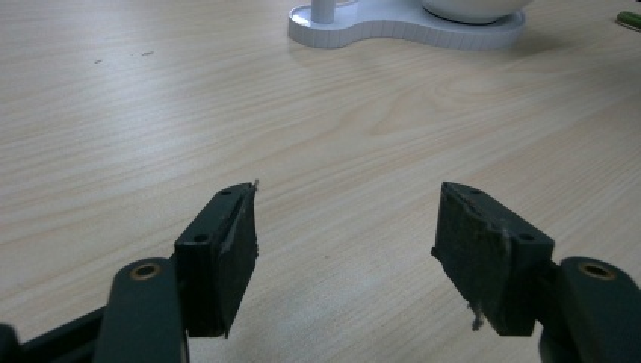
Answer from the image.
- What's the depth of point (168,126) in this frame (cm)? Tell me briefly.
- Along the camera's viewing axis, point (168,126) is 18.6 centimeters out.
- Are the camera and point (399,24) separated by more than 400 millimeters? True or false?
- false
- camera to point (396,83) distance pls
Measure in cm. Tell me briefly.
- Relative to the camera, point (396,83) sits at a depth of 24.2 centimeters.
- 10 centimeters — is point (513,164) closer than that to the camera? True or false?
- false
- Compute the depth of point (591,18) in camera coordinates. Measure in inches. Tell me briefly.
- Point (591,18) is at a depth of 15.1 inches.
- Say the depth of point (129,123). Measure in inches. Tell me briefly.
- From where the picture was taken, point (129,123) is about 7.3 inches away.
